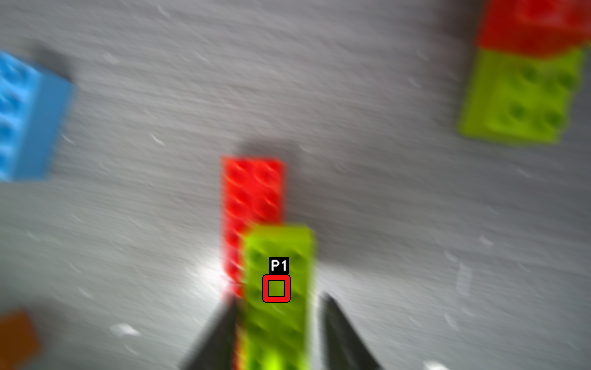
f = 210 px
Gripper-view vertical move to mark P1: Up
